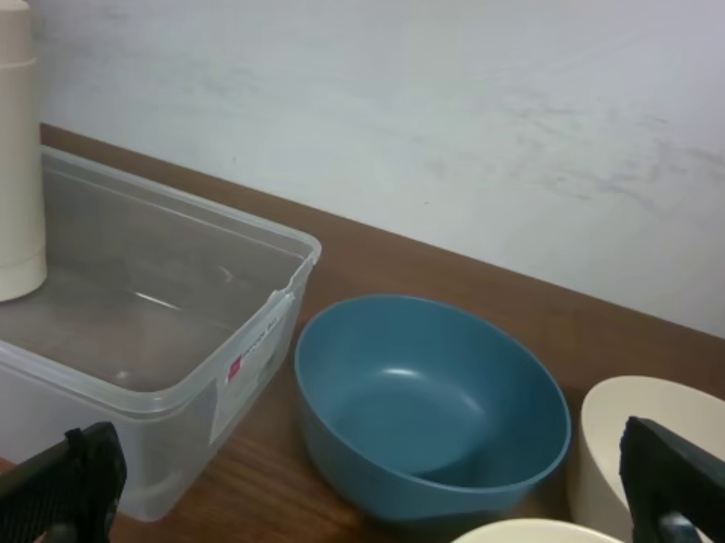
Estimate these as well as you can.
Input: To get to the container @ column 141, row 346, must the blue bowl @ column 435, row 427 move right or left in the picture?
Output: left
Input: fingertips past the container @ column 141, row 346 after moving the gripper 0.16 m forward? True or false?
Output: false
